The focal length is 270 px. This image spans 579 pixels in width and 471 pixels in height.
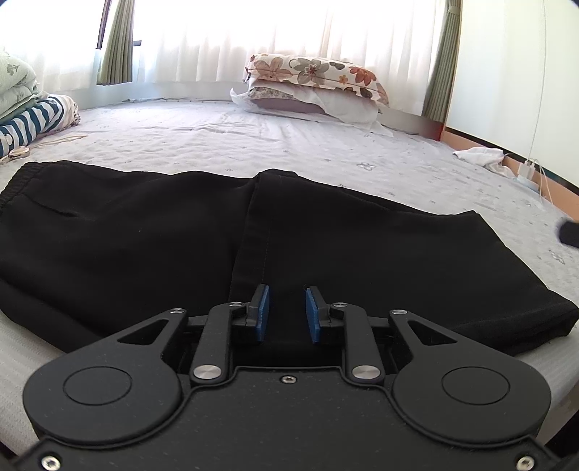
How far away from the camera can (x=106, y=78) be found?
46.04 inches

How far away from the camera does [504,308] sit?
0.17 m

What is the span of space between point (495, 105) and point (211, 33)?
1.71 m

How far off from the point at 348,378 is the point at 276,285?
114 mm

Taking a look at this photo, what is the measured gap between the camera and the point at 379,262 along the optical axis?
0.702 feet

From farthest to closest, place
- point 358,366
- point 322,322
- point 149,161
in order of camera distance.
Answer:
point 149,161 → point 322,322 → point 358,366

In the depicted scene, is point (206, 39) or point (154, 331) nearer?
point (154, 331)

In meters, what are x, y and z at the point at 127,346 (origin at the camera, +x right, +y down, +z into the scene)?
(-0.047, 0.035, 0.062)

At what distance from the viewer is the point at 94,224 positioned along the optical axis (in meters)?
0.16

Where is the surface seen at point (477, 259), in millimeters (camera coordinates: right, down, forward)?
(204, 37, 238)

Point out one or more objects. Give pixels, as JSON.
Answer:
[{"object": "bed sheet", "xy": [326, 152]}, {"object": "charger", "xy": [526, 171]}]

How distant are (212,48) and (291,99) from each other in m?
0.73

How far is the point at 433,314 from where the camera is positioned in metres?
0.16

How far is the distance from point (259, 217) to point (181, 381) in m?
0.18

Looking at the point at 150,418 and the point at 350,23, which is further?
the point at 350,23

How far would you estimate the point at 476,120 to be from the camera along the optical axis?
121.9 cm

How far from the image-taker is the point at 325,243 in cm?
22.4

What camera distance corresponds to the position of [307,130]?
858 mm
